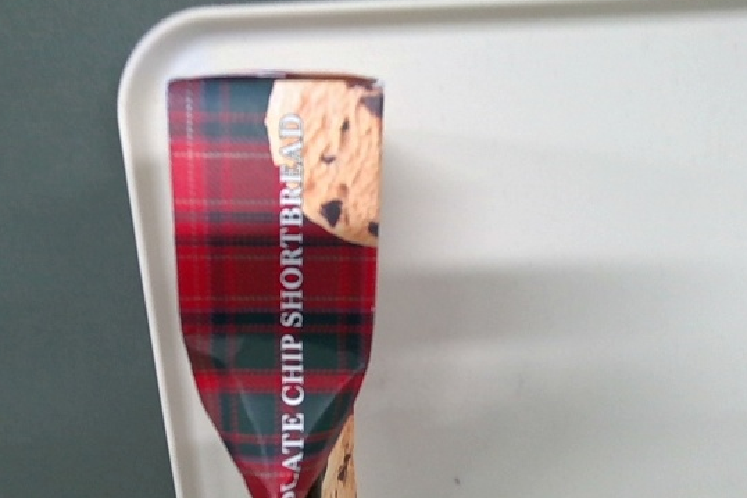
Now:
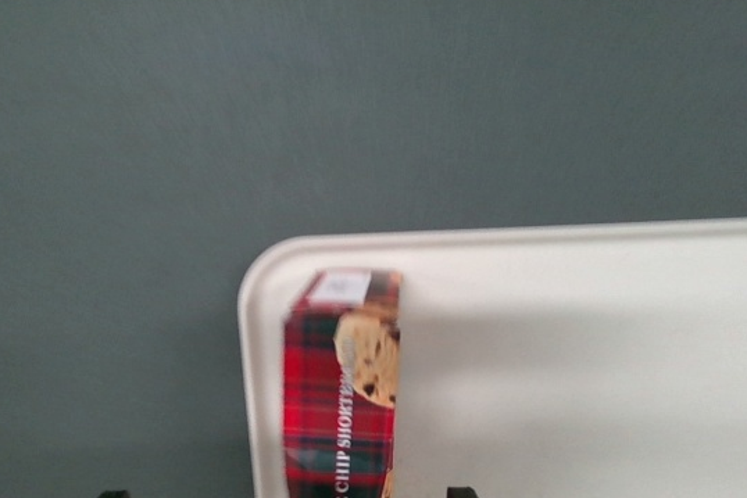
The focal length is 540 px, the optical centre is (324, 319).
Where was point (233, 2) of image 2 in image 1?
out of view
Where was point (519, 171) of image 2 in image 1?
out of view
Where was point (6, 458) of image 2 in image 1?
out of view
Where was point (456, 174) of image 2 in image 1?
out of view
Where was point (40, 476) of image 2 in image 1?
out of view
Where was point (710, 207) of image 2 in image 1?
out of view
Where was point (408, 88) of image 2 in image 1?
out of view
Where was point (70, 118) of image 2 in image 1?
out of view
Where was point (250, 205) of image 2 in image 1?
out of view
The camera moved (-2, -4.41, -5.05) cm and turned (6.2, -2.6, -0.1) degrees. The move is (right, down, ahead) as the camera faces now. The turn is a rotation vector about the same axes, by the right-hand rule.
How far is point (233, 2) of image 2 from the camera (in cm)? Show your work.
Match in image 1: out of view, so can't triangulate
Depth ≈ 21.2 cm
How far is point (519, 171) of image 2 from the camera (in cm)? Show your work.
Match in image 1: out of view, so can't triangulate
Depth ≈ 22.2 cm
